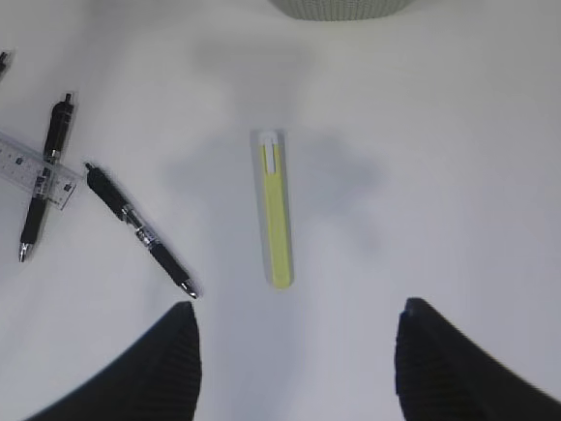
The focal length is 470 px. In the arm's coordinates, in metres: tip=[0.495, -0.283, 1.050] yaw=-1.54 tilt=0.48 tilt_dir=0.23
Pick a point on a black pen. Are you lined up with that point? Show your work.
Black pen: at (98, 181)
Going straight down, the gripper lands at: (321, 259)
Gap right in the picture ≈ -0.186 m
Gap up in the picture ≈ 0.067 m
Picture right, in the arm's axes = (cos(yaw), sin(yaw)) = (cos(-1.54), sin(-1.54)) = (0.031, -1.000)
Picture up, in the arm's axes = (-sin(yaw), cos(yaw)) = (1.000, 0.031)
Move = gap right * picture right + gap up * picture up = -0.186 * (0.031, -1.000) + 0.067 * (1.000, 0.031) = (0.061, 0.188) m
Goal = tip + move = (0.495, -0.283) + (0.061, 0.188) = (0.556, -0.095) m
Distance to move = sqrt(0.061^2 + 0.188^2) = 0.198 m
Lined up (within 0.02 m)? 0.198 >= 0.02, so no
